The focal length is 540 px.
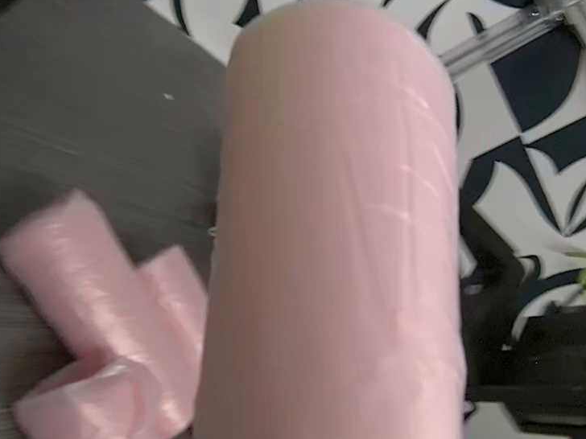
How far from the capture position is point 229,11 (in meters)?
0.67

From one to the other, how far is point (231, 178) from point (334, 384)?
36 millimetres

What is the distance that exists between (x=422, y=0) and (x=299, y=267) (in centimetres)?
78.0

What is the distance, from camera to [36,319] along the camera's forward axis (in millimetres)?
311

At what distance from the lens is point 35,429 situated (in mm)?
264

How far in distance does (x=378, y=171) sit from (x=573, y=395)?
0.15 meters

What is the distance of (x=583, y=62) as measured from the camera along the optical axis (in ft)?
2.60

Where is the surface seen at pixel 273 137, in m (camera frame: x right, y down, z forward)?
(-0.003, -0.012, 0.085)

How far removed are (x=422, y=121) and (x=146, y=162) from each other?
1.303ft

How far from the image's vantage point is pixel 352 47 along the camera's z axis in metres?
0.09

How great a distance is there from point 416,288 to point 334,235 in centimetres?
1.4

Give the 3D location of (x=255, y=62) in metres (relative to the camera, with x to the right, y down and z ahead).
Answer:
(-0.006, -0.025, 0.092)

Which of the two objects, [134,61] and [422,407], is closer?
[422,407]

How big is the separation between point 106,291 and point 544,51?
78.1 cm

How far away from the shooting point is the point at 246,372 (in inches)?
2.96

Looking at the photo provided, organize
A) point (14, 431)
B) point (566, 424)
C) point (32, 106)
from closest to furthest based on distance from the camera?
1. point (566, 424)
2. point (14, 431)
3. point (32, 106)

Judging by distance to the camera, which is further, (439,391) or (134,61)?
(134,61)

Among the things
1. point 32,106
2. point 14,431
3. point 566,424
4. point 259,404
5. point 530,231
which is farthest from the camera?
point 530,231

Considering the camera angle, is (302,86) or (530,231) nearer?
(302,86)

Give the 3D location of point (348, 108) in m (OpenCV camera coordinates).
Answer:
(0.009, -0.016, 0.084)

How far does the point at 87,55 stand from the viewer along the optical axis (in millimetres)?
444

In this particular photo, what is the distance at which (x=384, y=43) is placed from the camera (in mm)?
90

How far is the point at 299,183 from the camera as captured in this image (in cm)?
8.1
